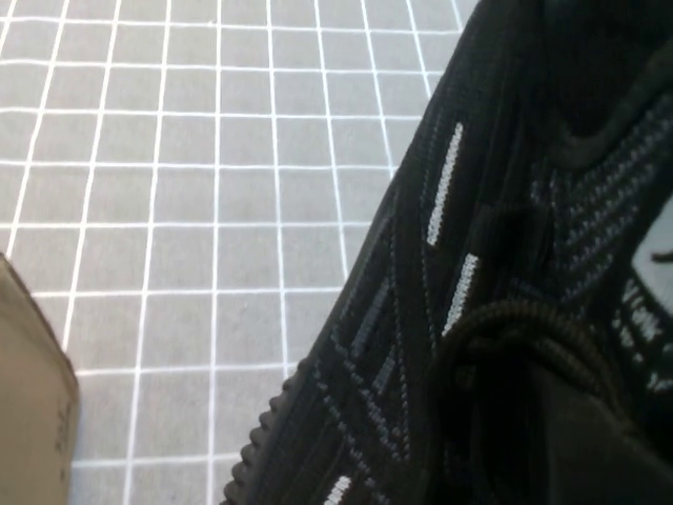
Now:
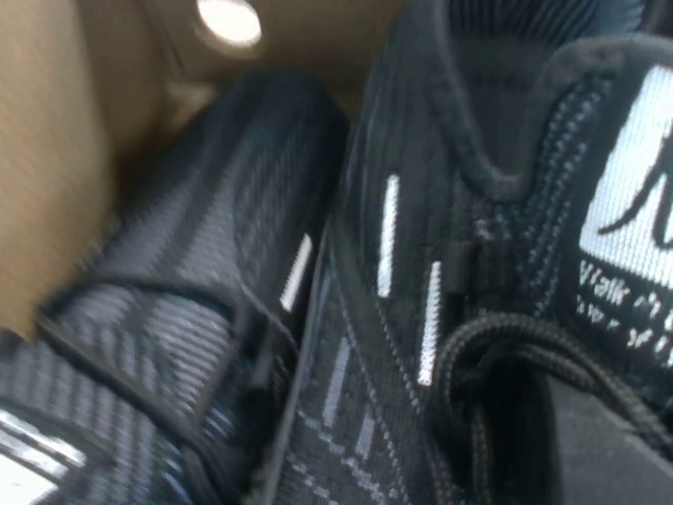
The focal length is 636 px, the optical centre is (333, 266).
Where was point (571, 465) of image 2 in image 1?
on the gripper
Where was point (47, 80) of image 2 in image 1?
out of view
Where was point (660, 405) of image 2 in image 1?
on the gripper
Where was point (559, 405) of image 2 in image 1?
on the gripper
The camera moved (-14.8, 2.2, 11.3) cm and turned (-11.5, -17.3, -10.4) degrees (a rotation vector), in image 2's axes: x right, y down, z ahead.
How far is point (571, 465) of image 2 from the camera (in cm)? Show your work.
Match in image 1: it moves with the camera, so can't triangulate
Estimated depth ~ 7.2 cm
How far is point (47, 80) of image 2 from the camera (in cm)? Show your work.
Match in image 1: out of view, so can't triangulate
Estimated depth ~ 20.2 cm
